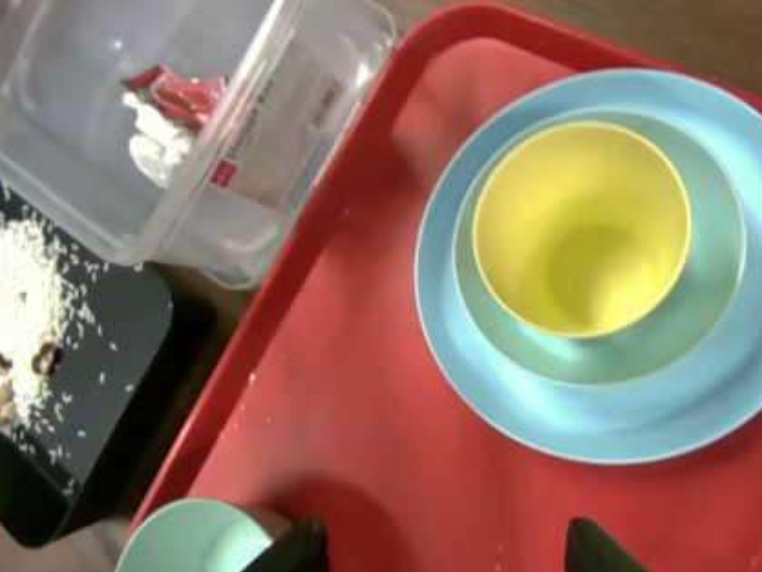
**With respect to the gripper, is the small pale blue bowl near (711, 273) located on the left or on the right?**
right

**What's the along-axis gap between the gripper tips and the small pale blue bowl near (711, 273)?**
14.6 cm

